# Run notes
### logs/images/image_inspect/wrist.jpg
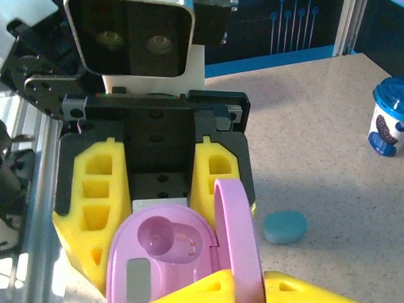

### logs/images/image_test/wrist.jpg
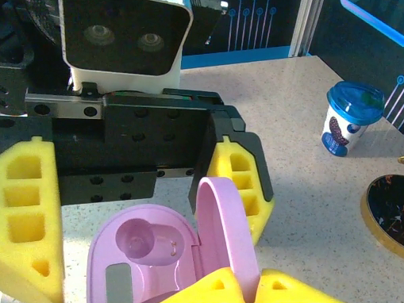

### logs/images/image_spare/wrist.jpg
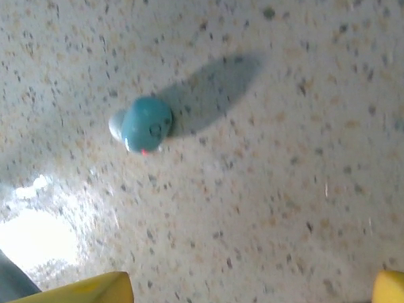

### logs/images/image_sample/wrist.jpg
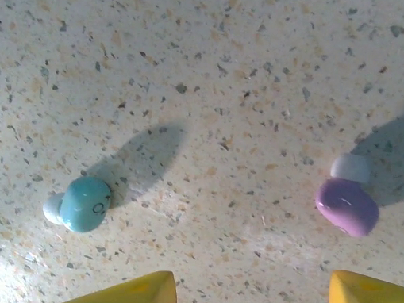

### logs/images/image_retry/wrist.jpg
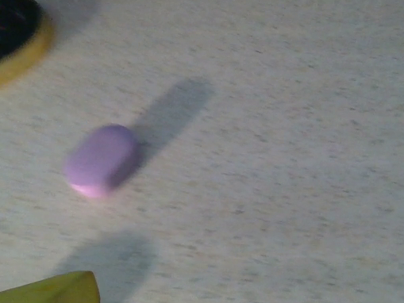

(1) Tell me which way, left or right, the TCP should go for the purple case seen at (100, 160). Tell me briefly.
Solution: Should be left.
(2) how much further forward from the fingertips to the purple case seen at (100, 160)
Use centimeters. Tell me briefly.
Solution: Around 13.8cm forward.
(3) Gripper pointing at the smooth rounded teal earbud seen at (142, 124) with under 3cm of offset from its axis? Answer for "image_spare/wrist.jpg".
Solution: No
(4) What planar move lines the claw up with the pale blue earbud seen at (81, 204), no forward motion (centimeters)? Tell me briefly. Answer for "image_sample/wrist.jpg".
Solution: 5.9cm to the left and 1.4cm up should do it.
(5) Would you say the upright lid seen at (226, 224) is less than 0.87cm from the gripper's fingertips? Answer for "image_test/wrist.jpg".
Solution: No
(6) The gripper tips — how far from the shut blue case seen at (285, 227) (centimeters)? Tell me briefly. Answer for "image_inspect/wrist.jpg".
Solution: Roughly 32.3cm.
